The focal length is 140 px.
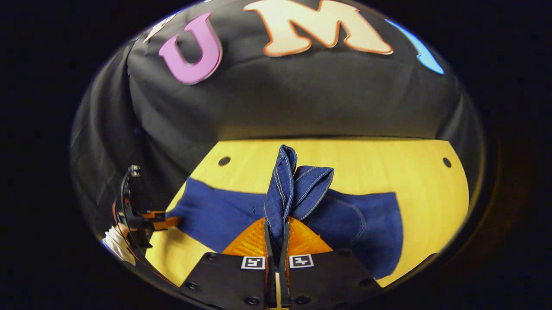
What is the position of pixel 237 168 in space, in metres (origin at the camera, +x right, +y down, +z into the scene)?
(-0.123, 0.038, 0.417)

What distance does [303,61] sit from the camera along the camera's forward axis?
198 millimetres

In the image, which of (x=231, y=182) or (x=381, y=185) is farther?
(x=231, y=182)

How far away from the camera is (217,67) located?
0.224 metres

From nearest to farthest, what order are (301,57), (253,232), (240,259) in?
(240,259), (253,232), (301,57)

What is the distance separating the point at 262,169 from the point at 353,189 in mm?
247

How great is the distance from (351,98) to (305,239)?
0.304 m

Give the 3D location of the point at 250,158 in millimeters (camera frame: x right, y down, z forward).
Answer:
(-84, 0, 433)

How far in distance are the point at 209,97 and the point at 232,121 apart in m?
0.107

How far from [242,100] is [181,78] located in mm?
198

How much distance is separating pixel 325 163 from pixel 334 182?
6.7 centimetres

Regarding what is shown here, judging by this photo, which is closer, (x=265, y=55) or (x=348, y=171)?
(x=265, y=55)

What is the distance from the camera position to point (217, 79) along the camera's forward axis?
258 mm

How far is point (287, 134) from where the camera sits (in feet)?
1.310

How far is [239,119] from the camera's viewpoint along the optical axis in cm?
36.7

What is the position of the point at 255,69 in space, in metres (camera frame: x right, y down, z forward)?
(-0.045, -0.210, 0.230)

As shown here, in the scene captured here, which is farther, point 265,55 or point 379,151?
point 379,151

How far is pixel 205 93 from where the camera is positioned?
0.294 meters

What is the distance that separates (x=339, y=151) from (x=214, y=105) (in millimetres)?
373

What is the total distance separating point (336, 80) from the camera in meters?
0.218

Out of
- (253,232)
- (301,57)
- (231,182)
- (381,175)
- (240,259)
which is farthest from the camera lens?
(231,182)

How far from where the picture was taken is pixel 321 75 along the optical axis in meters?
0.218

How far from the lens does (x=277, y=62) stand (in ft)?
0.686
